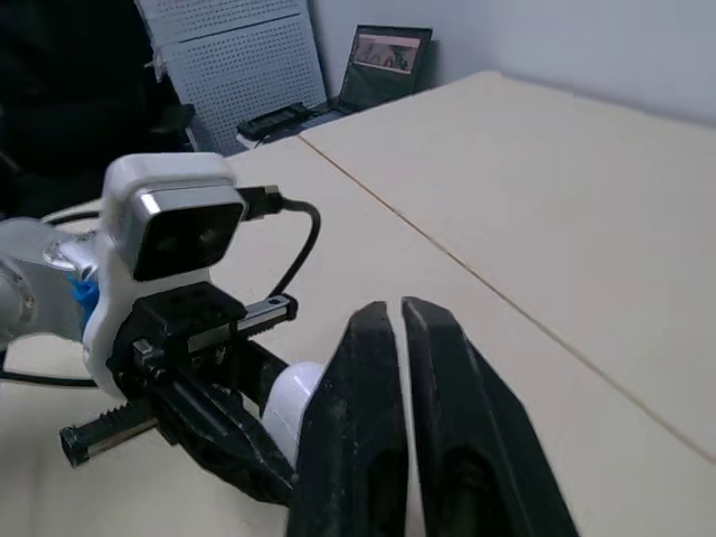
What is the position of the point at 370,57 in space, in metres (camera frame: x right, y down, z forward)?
(0.031, -0.540, 1.114)

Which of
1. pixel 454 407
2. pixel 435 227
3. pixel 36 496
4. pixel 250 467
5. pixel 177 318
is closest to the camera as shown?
pixel 454 407

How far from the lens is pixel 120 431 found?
16.6 centimetres

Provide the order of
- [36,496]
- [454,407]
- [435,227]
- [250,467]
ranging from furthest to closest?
[435,227] > [36,496] > [250,467] > [454,407]

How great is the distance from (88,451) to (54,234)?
15.7cm

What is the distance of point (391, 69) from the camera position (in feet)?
3.42

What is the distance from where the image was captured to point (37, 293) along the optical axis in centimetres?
23.7

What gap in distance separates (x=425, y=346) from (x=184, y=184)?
0.13m

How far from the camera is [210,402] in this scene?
159 mm

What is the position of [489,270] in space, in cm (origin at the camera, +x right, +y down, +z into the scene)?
(11.8, 0.2, 39.3)

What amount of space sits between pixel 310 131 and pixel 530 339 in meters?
0.53

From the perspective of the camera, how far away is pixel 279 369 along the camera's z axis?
178 millimetres

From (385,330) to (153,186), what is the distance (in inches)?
4.70

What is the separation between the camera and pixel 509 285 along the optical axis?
0.37m

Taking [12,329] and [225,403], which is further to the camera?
[12,329]

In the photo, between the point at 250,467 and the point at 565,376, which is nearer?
the point at 250,467

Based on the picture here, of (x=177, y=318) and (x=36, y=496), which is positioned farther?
(x=36, y=496)

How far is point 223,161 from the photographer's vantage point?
0.592 feet

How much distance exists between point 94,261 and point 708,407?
0.37 metres

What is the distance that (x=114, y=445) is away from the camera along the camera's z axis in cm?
16.6

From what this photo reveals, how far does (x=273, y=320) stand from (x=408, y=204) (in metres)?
0.31

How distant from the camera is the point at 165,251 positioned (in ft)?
0.56

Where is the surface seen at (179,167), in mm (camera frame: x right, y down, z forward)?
(-69, -39, 167)
